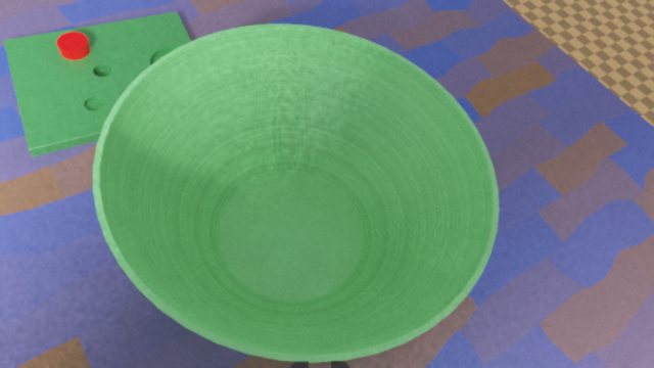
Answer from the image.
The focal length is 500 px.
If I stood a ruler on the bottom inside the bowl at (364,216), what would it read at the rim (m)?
0.10 m
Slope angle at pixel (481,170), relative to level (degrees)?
75 degrees
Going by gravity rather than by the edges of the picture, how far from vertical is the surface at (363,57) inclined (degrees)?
16 degrees
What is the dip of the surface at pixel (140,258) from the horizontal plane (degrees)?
64 degrees
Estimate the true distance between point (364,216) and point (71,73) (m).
0.29 m
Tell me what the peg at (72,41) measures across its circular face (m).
0.03 m
